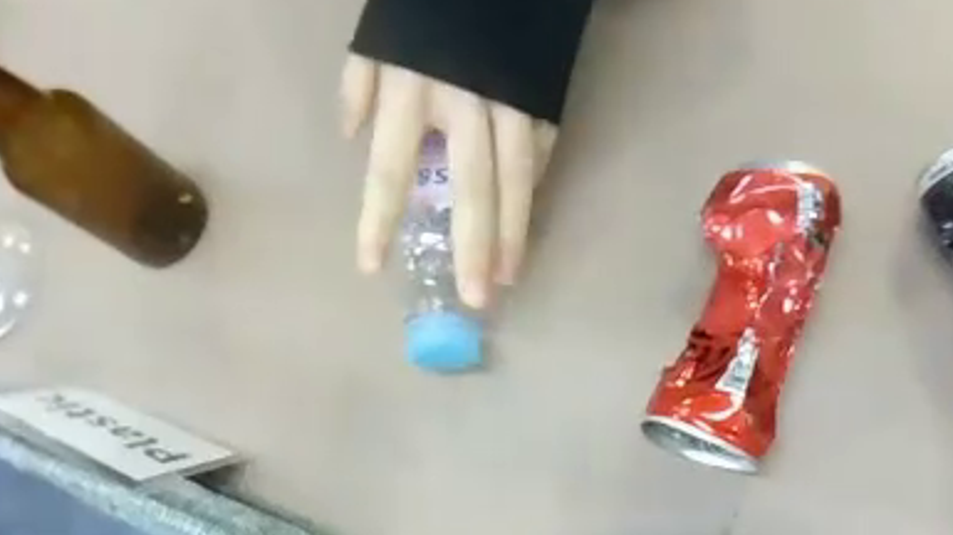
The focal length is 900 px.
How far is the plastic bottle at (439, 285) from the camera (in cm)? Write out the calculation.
Real size: about 10.0 cm
Edges: (423, 143), (449, 372)
Size in the image = sqrt((449 - 423)^2 + (372 - 143)^2) = 230 px
Distance from the camera = focal length * real size / size in the image = 900 * 10.0 / 230 = 39.1 cm
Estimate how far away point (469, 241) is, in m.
0.371
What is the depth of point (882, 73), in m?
0.387
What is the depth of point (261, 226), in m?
0.456
